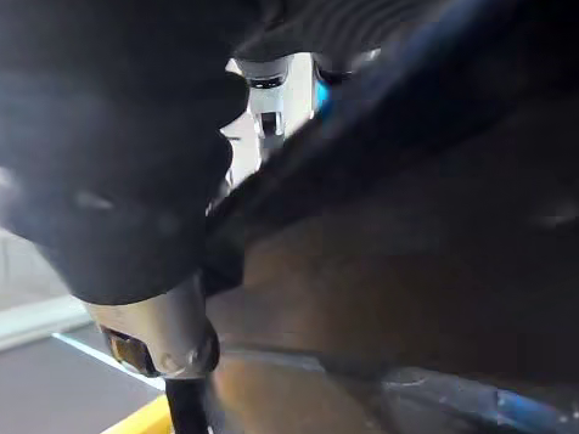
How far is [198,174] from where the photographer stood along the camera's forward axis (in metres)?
0.063

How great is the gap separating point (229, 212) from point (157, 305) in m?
0.026

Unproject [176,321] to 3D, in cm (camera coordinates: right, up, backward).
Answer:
(-2.6, -2.4, -8.4)

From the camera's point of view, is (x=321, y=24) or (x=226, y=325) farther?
(x=226, y=325)

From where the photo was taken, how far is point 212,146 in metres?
0.063

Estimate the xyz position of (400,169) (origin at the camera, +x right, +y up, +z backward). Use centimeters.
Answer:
(2.9, 1.2, -9.8)

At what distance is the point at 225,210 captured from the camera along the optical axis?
0.084 meters

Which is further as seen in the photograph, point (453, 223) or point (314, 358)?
point (314, 358)

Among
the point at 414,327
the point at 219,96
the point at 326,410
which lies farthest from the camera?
the point at 326,410

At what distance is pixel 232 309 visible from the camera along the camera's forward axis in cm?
11.0

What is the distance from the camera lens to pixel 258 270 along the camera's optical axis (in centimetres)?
11.4

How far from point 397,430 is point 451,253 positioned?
0.069 metres

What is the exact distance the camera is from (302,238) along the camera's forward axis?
0.114 metres

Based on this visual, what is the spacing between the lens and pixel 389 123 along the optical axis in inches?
2.47

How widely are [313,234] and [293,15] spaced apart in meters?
0.062

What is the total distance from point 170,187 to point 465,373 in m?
0.083

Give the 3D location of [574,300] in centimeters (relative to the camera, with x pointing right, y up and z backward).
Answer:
(5.8, -1.7, -7.6)

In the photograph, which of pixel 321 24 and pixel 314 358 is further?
pixel 314 358

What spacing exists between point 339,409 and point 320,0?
0.125m

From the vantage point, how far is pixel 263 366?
133mm

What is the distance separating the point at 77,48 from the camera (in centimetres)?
4.4

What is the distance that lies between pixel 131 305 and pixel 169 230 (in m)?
0.024

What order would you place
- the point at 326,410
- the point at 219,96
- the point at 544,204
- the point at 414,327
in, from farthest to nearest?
the point at 326,410 > the point at 414,327 > the point at 544,204 > the point at 219,96
